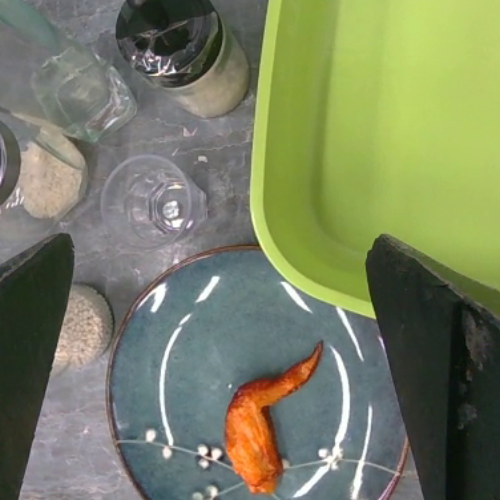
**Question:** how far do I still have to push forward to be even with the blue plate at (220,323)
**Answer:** About 3.3 inches

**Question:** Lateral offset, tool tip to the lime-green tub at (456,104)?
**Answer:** 6.6 inches right

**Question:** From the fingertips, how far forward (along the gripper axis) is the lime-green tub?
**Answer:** About 7.6 inches

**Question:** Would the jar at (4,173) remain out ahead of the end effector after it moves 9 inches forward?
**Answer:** No

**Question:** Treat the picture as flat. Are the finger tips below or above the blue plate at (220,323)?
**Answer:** Above

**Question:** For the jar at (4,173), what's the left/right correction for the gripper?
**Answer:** 5.4 inches left

